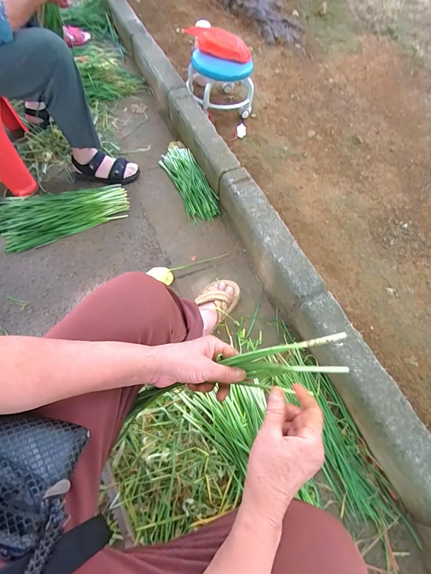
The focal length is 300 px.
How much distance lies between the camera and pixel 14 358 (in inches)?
11.40

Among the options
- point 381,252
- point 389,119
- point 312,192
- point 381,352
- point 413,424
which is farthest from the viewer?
point 389,119

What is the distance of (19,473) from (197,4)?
2222mm

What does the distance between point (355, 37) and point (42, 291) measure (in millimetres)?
2140

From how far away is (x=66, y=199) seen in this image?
99.2 cm

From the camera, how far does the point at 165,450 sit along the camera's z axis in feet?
2.14

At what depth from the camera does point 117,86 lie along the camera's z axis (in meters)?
1.31

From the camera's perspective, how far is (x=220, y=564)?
0.27 meters

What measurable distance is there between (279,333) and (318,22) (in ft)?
6.26

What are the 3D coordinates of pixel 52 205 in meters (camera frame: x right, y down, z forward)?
(-0.536, -0.269, 0.980)

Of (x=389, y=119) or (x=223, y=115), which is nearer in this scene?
(x=223, y=115)

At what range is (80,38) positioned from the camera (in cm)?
149.3

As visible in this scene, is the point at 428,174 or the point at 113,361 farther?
the point at 428,174

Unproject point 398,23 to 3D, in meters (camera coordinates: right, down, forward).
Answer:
(1.098, -1.579, 1.778)

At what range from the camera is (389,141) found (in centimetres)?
128.8

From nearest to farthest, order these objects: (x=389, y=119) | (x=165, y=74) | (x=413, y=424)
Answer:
(x=413, y=424) < (x=165, y=74) < (x=389, y=119)

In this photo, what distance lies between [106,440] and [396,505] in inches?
27.14

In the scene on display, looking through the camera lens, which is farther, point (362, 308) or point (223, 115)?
point (223, 115)

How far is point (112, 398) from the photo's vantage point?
1.175 feet

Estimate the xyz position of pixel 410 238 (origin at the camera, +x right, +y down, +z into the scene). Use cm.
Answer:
(68.0, -17.1, 103.6)

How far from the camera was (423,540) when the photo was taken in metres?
0.63

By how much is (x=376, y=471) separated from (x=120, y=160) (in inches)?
46.45

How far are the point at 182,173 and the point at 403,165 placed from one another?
0.90m
